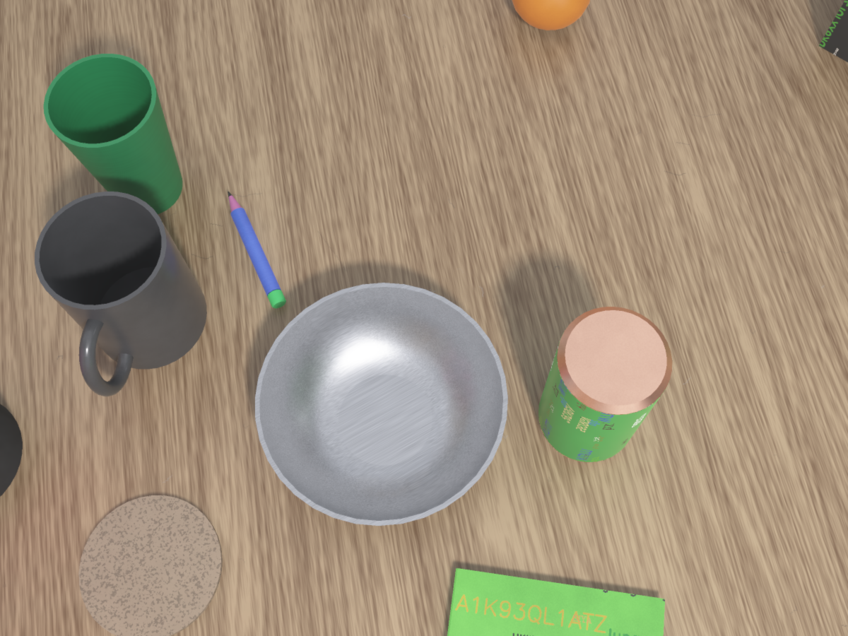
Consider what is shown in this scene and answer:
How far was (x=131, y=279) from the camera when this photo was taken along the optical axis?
0.695 meters

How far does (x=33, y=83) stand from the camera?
767mm

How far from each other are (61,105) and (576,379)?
0.392 metres

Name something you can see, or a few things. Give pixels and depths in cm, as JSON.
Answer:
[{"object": "bowl", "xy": [381, 404], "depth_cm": 65.5}, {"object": "can", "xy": [603, 383], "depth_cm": 53.5}]

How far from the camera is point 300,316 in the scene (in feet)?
2.062

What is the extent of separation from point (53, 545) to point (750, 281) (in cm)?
52.0

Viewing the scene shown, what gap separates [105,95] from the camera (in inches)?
26.24

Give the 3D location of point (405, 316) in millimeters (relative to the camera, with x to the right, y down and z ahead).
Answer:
(-12, -1, 655)

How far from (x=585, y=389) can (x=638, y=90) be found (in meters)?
0.324

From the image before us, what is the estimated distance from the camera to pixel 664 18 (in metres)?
0.781

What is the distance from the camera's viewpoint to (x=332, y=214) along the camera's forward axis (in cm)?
71.7

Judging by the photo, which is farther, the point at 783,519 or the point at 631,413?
the point at 783,519

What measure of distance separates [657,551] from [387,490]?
0.181m

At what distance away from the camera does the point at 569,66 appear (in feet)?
2.510

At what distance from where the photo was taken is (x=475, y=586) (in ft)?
1.976

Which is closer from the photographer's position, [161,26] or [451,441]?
[451,441]

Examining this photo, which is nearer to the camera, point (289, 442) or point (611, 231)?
point (289, 442)

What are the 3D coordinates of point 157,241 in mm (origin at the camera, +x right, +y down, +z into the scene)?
(-183, -53, 652)
